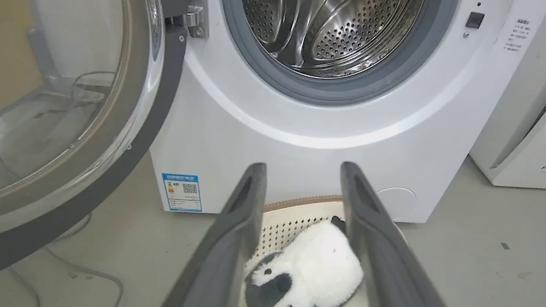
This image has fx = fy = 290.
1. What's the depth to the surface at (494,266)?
About 607 mm.
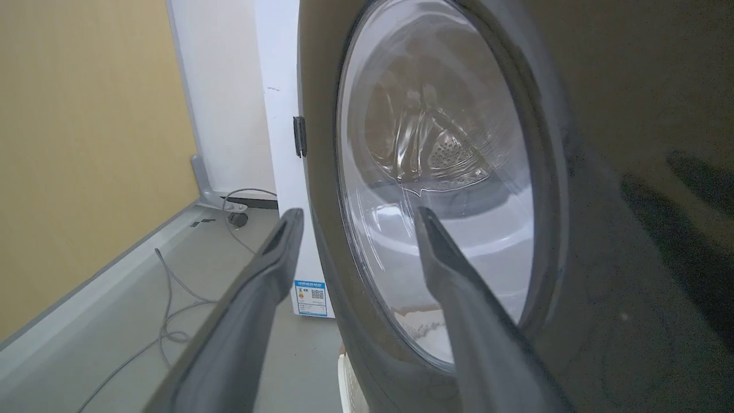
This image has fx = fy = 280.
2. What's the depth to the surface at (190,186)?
About 1040 mm.
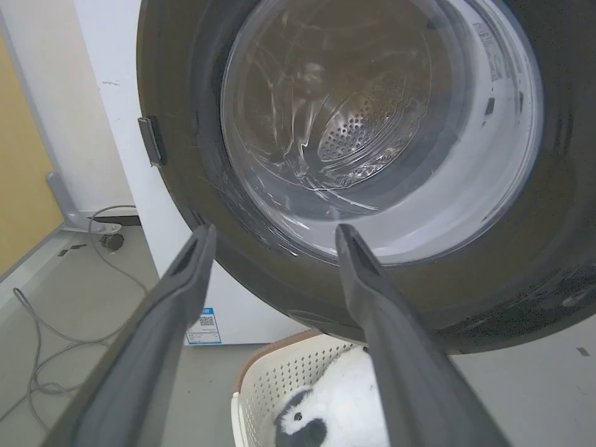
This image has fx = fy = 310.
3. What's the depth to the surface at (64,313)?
About 745 mm.
